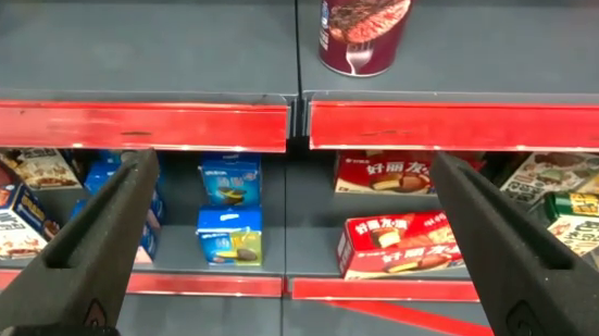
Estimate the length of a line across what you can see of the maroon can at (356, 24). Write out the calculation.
Actual span ≈ 6.2 cm
Opposite edges: (321, 23), (404, 27)
Span in the image = √((404 − 321)² + (27 − 23)²) = 83 px
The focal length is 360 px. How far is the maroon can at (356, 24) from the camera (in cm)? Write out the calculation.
Distance from the camera = focal length × actual span / span in the image = 360 × 6.2 / 83 = 26.9 cm
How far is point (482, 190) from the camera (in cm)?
10.4
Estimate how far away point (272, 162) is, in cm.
71.2
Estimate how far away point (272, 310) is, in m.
0.88
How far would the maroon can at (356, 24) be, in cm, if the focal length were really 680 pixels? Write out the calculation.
Distance from the camera = focal length × actual span / span in the image = 680 × 6.2 / 83 = 50.8 cm
